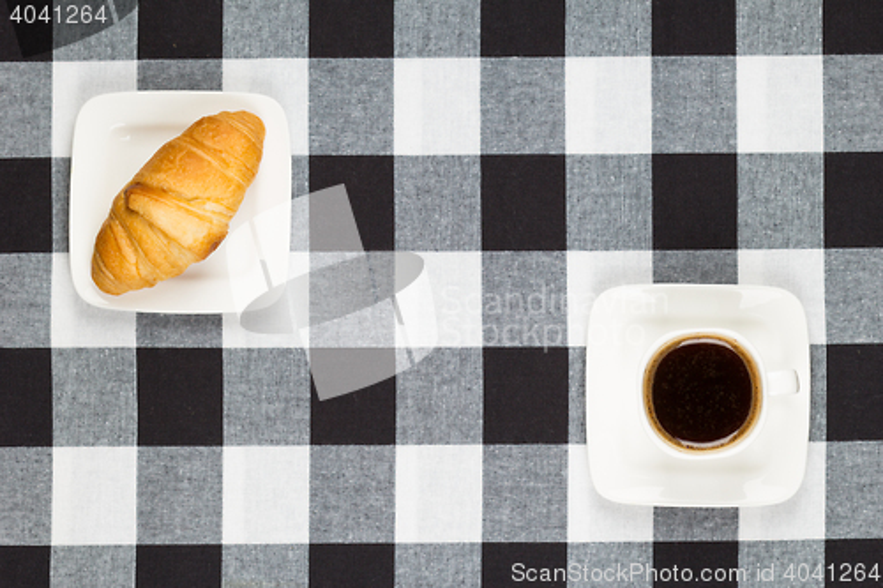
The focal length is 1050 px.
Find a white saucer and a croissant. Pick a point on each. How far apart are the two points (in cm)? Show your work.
White saucer: at (622, 410), depth ≈ 64.6 cm
Croissant: at (179, 203), depth ≈ 61.1 cm
Offset in the image plane ≈ 29.3 cm
Depth offset = 64.6 − 61.1 = 3.5 cm
Straight-line distance = √(offset in the image plane² + depth offset²) = √(29.3² + 3.5²) = 29.5 cm
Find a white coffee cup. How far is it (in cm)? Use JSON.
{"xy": [707, 392], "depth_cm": 62.4}
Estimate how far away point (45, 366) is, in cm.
66.5
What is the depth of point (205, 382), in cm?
66.4
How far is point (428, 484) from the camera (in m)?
0.67
